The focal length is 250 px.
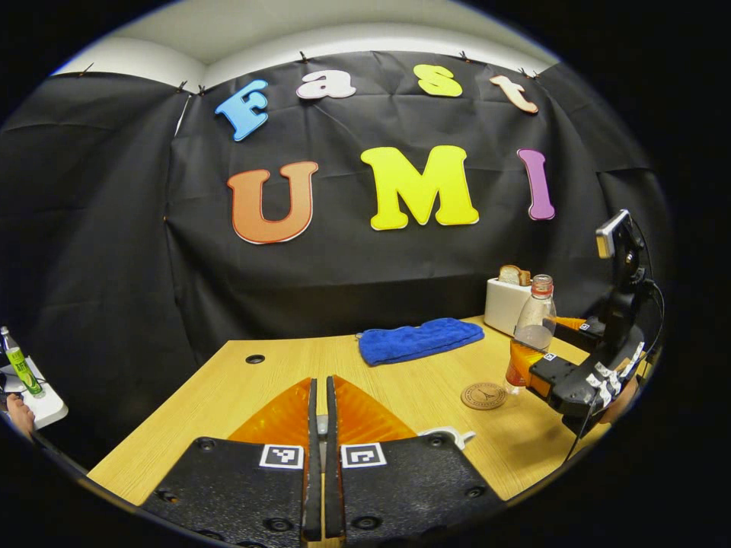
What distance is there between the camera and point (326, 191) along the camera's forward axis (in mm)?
673

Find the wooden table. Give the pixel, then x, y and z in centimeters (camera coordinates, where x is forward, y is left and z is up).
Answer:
(203, 414), at (28.4, 26.5, -28.2)

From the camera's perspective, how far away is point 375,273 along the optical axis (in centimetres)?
68.1

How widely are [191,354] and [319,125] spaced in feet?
3.32

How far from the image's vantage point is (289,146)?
668 mm

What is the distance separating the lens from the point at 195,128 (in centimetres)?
61.1

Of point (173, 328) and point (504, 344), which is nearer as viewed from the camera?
point (504, 344)

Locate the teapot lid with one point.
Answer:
(322,424)

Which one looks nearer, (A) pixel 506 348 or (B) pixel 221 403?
(B) pixel 221 403

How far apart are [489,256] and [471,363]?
384mm

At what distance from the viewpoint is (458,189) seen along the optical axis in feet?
2.21

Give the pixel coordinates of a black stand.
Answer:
[618, 274]

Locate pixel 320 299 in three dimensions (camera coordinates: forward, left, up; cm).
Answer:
(68.1, 12.6, -8.3)

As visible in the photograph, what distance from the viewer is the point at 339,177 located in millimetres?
673

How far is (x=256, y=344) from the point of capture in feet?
2.07

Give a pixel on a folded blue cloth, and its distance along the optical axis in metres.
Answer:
(420, 339), 0.582 metres

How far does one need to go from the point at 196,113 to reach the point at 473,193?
1.13 meters

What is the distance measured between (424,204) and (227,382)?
73.1 cm

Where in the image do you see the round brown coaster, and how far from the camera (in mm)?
(483,396), 349 mm

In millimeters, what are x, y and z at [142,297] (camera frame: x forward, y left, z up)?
(503, 663, -80)

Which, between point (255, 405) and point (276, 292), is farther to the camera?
point (276, 292)

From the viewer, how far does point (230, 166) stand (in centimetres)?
65.5
